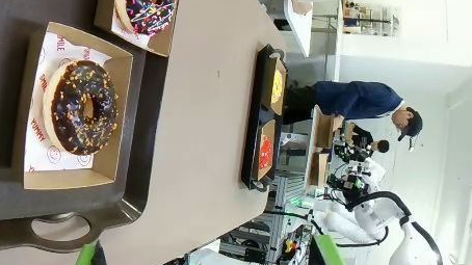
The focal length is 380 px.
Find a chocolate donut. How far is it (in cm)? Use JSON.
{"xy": [81, 86], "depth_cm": 33.7}
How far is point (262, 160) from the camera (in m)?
1.011
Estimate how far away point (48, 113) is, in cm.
31.7
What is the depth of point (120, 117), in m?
0.408
